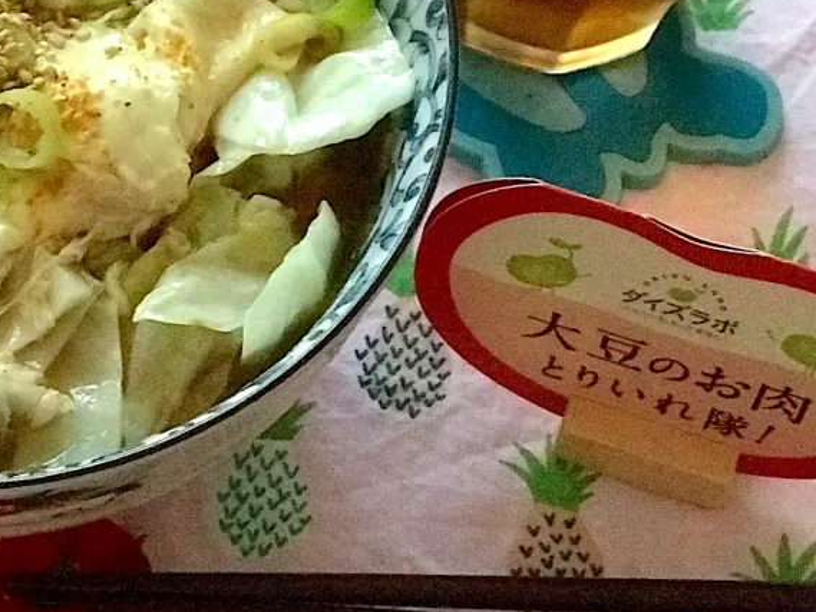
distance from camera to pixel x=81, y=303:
37.0 cm
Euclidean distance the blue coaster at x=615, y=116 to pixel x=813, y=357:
8.8 cm
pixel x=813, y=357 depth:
33.8 cm
